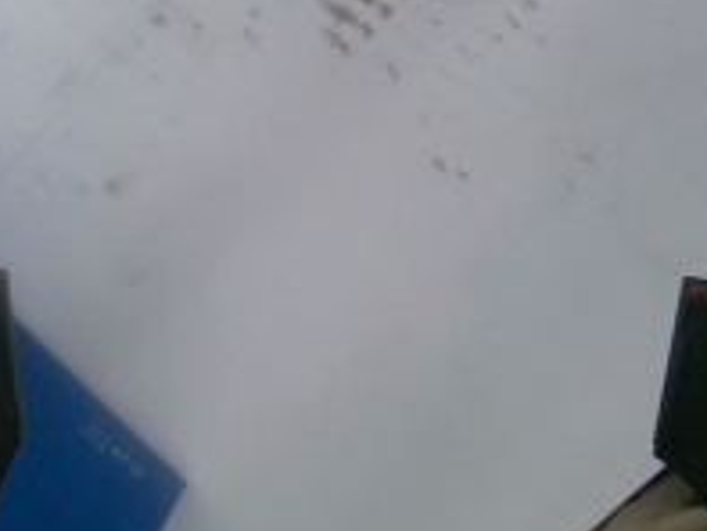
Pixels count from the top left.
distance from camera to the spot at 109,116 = 13.2 inches
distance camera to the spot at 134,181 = 13.3 inches
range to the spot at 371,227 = 13.7 inches
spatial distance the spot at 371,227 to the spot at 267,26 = 3.9 inches
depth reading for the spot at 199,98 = 13.2 inches
